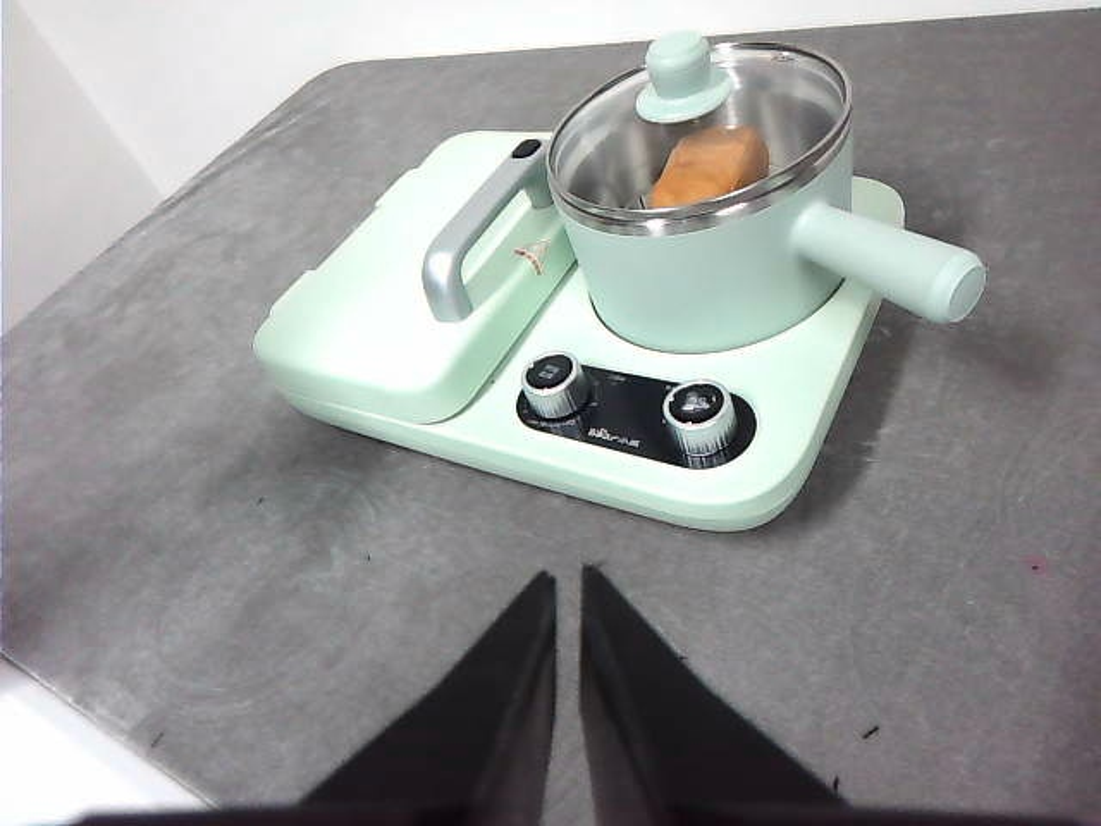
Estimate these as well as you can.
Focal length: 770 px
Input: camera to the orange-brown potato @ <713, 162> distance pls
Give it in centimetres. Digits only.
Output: 38.4
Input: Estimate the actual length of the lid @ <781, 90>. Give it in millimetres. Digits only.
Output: 152
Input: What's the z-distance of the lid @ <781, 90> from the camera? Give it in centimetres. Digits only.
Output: 40.3
